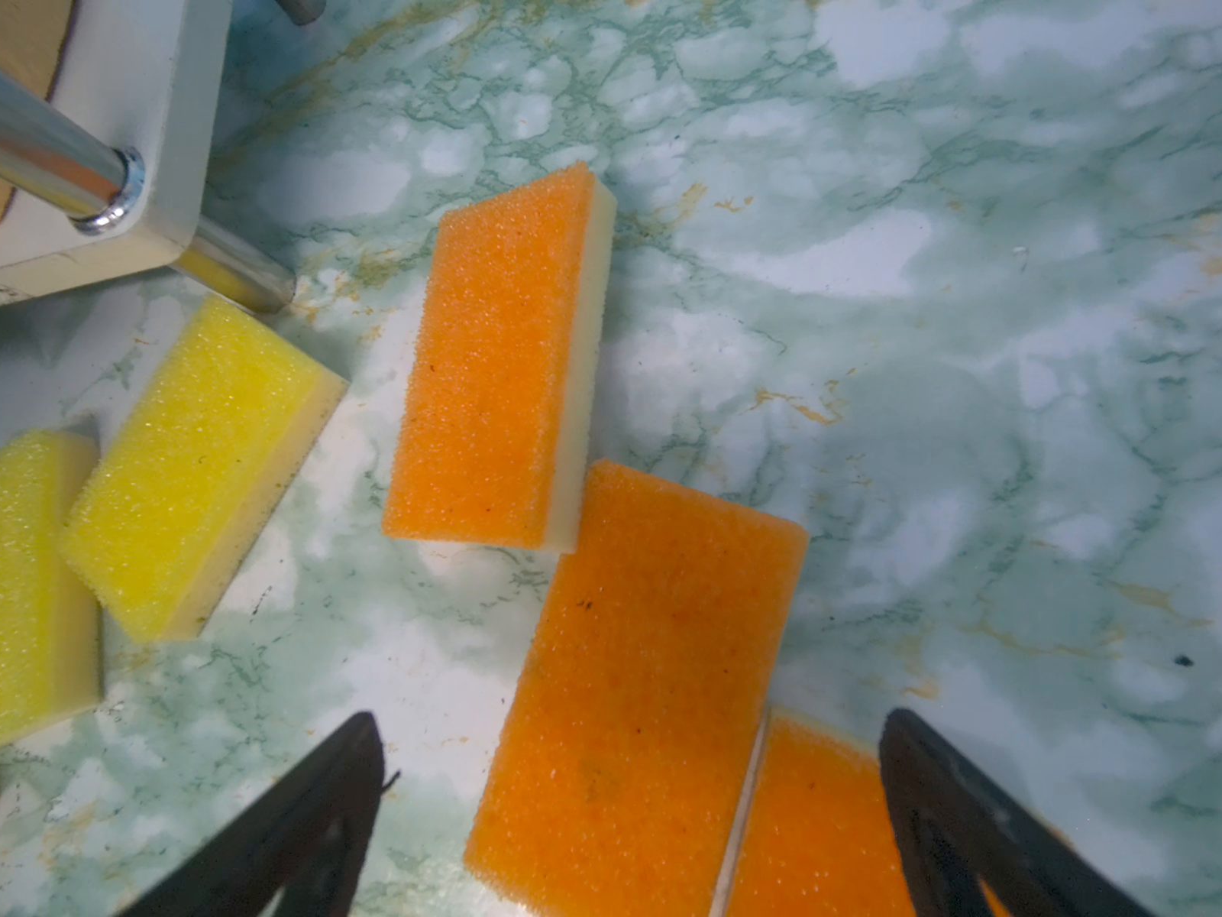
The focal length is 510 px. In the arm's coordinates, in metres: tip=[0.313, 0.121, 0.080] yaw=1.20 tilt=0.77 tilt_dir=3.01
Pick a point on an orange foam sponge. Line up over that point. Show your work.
Orange foam sponge: pixel (606, 813)
Where the gripper would land: (663, 690)
Offset right in the image ~ -0.016 m
Offset up in the image ~ -0.029 m
Image right, in the arm's axes = (cos(yaw), sin(yaw)) = (cos(1.20), sin(1.20)) = (0.362, 0.932)
Image up, in the arm's axes = (-sin(yaw), cos(yaw)) = (-0.932, 0.362)
Move = offset right * image right + offset up * image up = -0.016 * (0.362, 0.932) + (-0.029) * (-0.932, 0.362) = (0.021, -0.025) m
Goal = tip + move = (0.313, 0.121) + (0.021, -0.025) = (0.334, 0.096) m
Distance to move = sqrt(0.021**2 + (-0.025)**2) = 0.033 m
Already lined up (within 0.02 m)? 0.033 >= 0.02, so no
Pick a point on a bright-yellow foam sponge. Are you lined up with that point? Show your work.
Bright-yellow foam sponge: pixel (219, 431)
Where the gripper would land: (663, 690)
Offset right in the image ~ -0.172 m
Offset up in the image ~ 0.082 m
Image right, in the arm's axes = (cos(yaw), sin(yaw)) = (cos(1.20), sin(1.20)) = (0.362, 0.932)
Image up, in the arm's axes = (-sin(yaw), cos(yaw)) = (-0.932, 0.362)
Move = offset right * image right + offset up * image up = -0.172 * (0.362, 0.932) + 0.082 * (-0.932, 0.362) = (-0.139, -0.131) m
Goal = tip + move = (0.313, 0.121) + (-0.139, -0.131) = (0.174, -0.010) m
Distance to move = sqrt((-0.139)**2 + (-0.131)**2) = 0.191 m
Lined up (within 0.02 m)? 0.191 >= 0.02, so no
